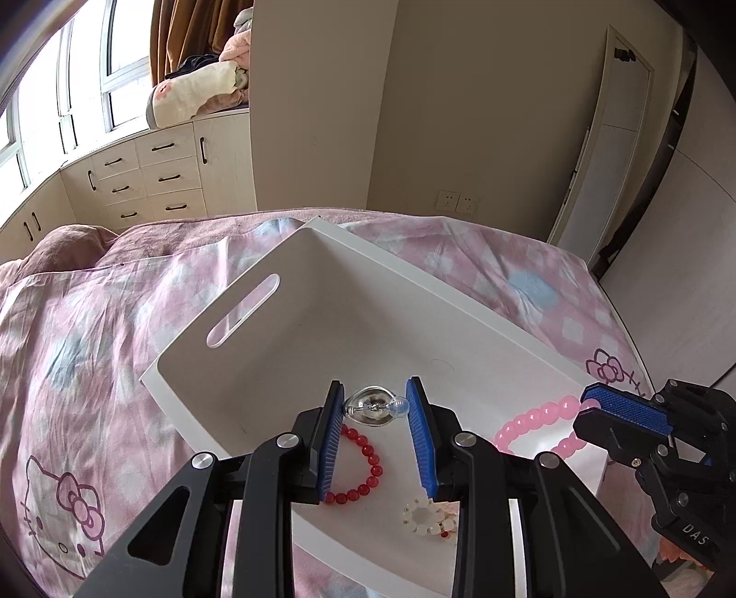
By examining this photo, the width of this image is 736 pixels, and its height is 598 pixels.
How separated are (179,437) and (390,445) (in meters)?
0.190

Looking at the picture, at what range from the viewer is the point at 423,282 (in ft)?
0.621

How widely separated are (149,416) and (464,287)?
374mm

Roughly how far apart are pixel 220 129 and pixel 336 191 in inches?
24.63

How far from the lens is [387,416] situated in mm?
115

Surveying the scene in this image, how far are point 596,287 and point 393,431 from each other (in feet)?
1.473

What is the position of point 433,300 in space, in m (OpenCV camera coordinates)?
(0.043, -0.012, 0.190)

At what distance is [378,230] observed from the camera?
370mm

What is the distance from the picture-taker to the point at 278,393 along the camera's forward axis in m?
0.238

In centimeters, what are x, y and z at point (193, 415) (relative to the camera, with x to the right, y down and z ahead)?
(-10.0, 5.5, 12.9)

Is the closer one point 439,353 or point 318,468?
point 318,468

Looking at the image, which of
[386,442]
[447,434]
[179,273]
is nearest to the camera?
[447,434]

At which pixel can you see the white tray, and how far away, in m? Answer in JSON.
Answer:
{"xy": [322, 258], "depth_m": 0.233}

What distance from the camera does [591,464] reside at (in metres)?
0.134

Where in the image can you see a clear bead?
(375, 407)

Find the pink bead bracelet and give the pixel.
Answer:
[543,426]

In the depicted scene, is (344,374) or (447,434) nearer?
(447,434)

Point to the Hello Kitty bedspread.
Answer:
[92,368]

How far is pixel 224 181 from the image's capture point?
1051 mm

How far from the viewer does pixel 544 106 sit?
65.9cm

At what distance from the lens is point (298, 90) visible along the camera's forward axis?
56.9 cm
